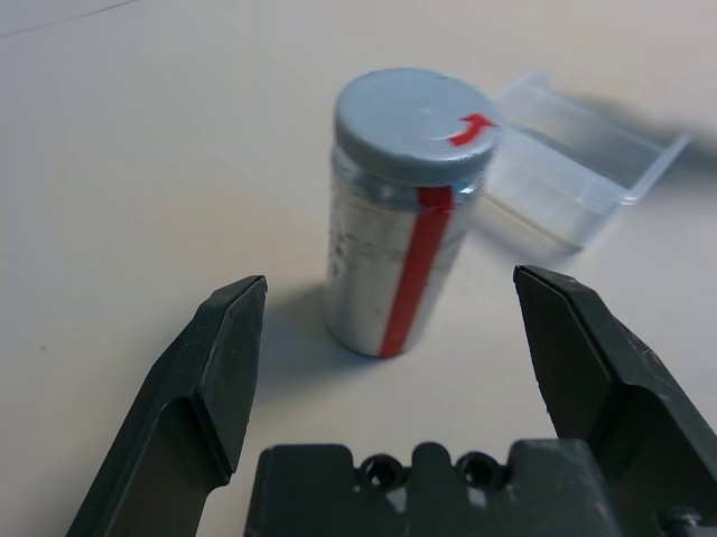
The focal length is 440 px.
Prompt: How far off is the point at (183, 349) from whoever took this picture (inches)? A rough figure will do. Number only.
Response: 3

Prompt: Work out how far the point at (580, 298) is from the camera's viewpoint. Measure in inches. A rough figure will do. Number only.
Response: 4

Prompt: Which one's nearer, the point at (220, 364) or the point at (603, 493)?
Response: point at (603, 493)

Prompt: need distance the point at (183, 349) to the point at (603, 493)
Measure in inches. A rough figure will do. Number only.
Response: 3

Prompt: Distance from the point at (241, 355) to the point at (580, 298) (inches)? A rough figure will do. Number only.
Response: 3

